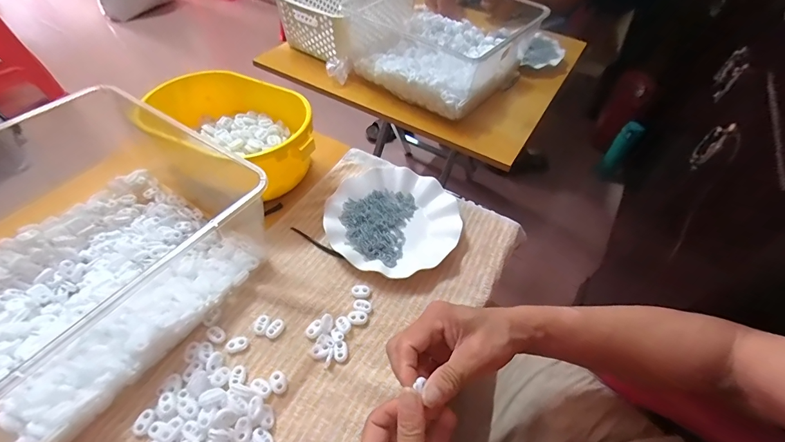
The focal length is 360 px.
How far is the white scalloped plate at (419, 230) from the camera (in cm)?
50.4
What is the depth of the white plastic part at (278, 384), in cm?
37.2
